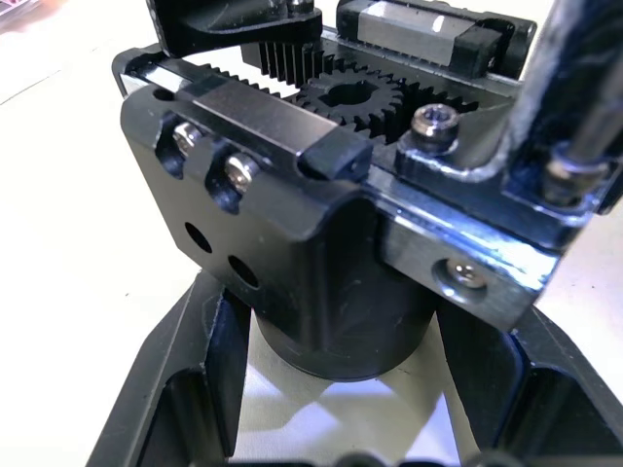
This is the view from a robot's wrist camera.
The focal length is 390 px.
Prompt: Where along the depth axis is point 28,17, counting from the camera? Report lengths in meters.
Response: Roughly 0.292 m.

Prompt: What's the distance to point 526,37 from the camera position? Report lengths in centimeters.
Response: Its depth is about 6.3 cm.

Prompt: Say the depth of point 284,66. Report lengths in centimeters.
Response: That's 8.0 cm.

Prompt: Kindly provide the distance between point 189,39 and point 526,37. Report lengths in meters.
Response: About 0.058 m, straight-line.

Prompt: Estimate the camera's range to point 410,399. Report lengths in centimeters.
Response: Roughly 8.9 cm.

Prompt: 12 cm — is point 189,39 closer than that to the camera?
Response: Yes

